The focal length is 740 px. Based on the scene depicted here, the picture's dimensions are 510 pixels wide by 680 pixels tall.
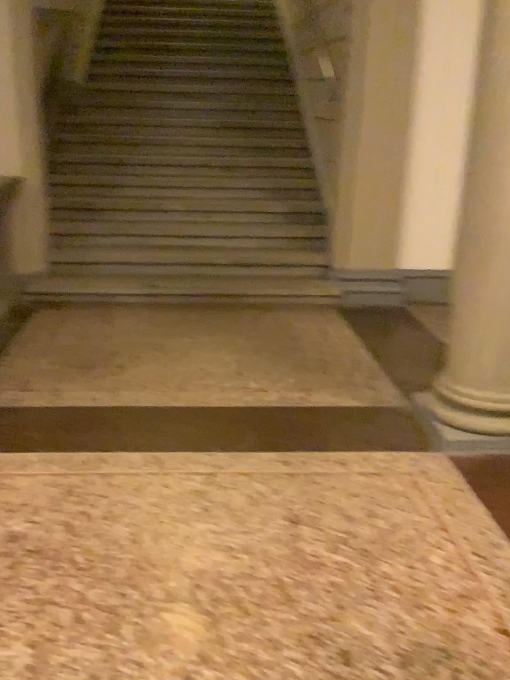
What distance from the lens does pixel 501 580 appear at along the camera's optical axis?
2.33m

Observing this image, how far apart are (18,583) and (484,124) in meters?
2.44

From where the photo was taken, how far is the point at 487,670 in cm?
194

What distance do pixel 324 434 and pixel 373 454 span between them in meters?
0.27

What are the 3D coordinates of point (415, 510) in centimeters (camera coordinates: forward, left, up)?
(271, -58, -62)

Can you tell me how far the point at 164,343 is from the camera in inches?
176

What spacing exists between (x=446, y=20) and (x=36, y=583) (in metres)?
2.56

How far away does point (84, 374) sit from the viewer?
154 inches

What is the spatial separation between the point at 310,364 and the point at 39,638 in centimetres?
246

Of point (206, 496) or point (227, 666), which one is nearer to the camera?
point (227, 666)

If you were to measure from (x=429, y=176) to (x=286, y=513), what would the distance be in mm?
1555

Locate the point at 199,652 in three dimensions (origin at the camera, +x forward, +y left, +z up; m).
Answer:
(1.94, 0.15, -0.83)

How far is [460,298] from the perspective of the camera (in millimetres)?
3239

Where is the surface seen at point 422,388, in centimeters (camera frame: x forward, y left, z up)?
(376, -84, -25)

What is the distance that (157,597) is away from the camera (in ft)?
7.08

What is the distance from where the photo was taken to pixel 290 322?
4919 millimetres

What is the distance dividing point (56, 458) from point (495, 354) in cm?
190

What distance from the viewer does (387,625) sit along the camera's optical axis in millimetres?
2095

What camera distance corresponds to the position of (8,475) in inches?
111
